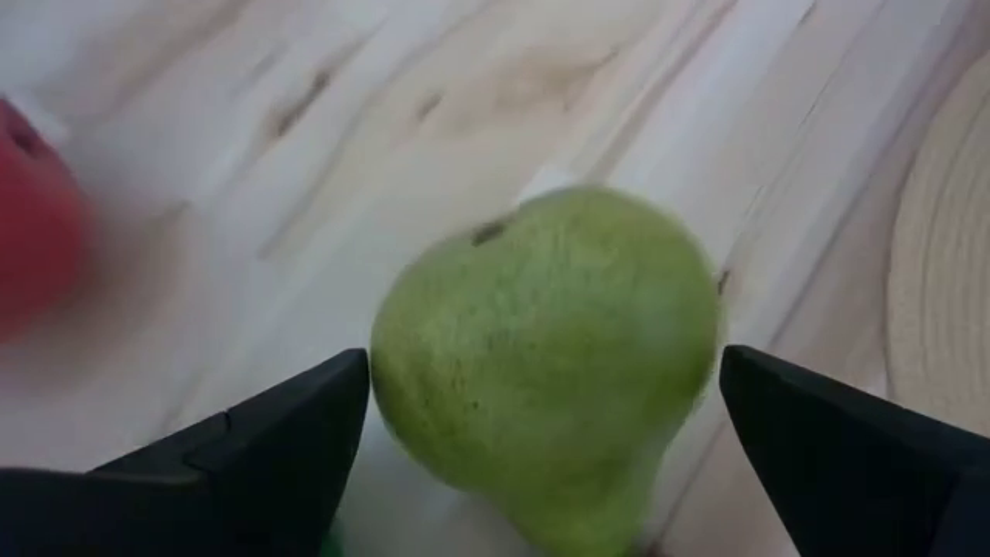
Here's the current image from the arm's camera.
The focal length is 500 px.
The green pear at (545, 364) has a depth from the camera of 97 mm.
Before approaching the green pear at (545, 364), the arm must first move 1 mm to the left and 8 mm up.
